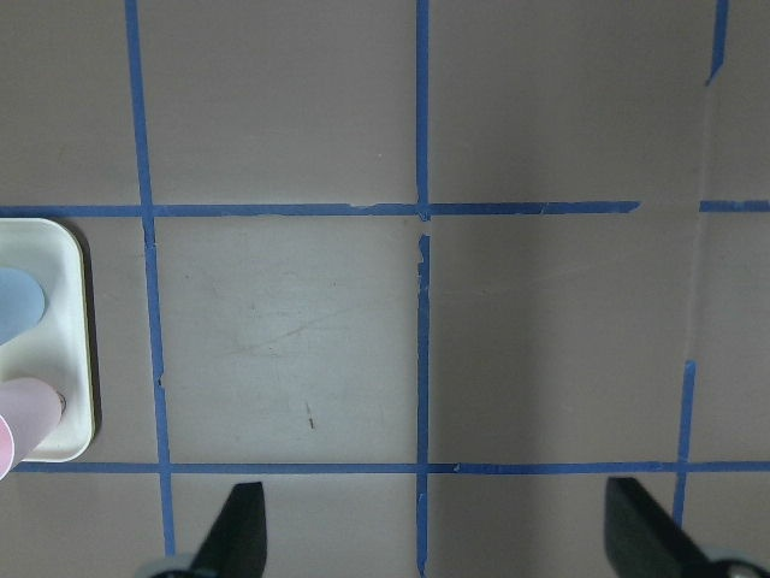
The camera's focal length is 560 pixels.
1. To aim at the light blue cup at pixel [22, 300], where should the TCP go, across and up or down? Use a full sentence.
To face the light blue cup at pixel [22, 300] head-on, the hand should translate 12.6 inches to the left and 0.6 inches up.
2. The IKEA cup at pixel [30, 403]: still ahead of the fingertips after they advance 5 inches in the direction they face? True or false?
True.
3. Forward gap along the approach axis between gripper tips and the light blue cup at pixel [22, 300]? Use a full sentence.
The approach-axis offset between the TCP and the light blue cup at pixel [22, 300] is 11.9 inches.
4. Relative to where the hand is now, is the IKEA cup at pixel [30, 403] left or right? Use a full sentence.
To line up with the IKEA cup at pixel [30, 403], the gripper must shift left.
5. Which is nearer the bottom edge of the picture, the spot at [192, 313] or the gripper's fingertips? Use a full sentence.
The gripper's fingertips are closer to the bottom edge than the spot at [192, 313].
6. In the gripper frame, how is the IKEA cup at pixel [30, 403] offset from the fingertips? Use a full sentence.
In the end effector's own frame, reaching the IKEA cup at pixel [30, 403] takes a move of 12.4 inches to the left, 2.8 inches down and 11.8 inches forward.
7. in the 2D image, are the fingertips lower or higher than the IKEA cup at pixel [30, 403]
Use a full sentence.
The fingertips are lower in the 2D image.
